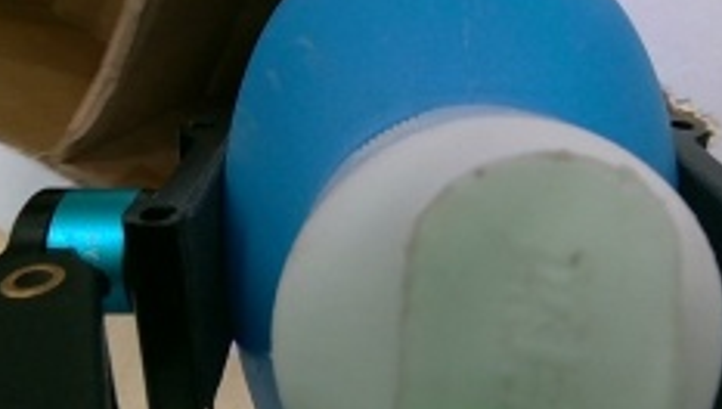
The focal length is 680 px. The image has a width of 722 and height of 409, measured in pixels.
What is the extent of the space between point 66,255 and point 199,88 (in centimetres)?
23.9

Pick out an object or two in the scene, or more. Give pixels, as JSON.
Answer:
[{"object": "bottle", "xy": [447, 113]}]

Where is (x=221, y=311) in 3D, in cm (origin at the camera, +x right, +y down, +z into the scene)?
(-1.9, 1.4, 9.4)

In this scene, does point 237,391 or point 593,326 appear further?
point 237,391

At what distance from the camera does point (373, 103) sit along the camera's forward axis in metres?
0.079

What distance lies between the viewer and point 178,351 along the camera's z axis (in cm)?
8.5

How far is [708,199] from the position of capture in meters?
0.089

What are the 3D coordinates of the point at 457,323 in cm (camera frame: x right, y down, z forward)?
(0.8, 1.0, 5.6)

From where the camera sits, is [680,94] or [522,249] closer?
[522,249]

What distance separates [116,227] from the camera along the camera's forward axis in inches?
3.46

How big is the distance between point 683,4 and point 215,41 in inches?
8.76

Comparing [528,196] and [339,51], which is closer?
[528,196]

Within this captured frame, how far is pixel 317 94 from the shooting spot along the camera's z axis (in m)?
0.083

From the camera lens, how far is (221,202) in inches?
3.66

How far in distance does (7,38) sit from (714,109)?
1.040 feet

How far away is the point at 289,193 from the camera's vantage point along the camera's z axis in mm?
83

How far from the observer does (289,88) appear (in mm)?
86
